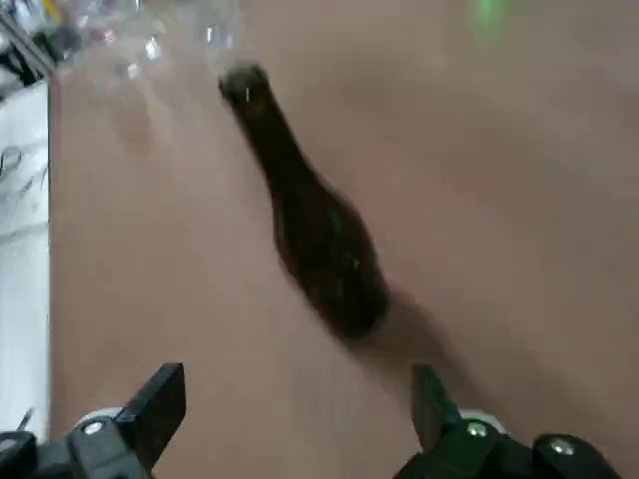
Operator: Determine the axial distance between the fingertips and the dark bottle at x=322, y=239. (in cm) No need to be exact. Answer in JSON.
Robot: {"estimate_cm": 17}
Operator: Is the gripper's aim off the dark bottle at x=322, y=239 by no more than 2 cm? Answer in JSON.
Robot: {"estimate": false}
